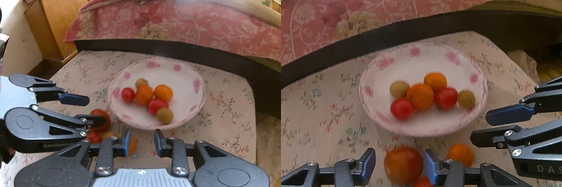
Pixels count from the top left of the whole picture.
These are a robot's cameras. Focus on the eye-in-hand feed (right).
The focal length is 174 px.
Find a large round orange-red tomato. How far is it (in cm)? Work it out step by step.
Location: (403, 164)
Edges: (400, 146), (407, 185)
Apparent size = √((407 - 400)² + (185 - 146)²) = 40 px
Actual size ≈ 4.2 cm
Depth = focal length · actual size / apparent size = 174 · 4.2 / 40 = 18.3 cm
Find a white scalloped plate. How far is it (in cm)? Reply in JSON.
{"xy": [424, 60], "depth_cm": 29.3}
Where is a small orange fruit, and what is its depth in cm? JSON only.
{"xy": [461, 155], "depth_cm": 17.8}
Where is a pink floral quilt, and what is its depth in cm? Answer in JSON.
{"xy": [354, 9], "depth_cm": 26.7}
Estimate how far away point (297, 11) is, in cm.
23.4
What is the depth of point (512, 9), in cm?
35.9
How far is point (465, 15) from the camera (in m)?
0.333
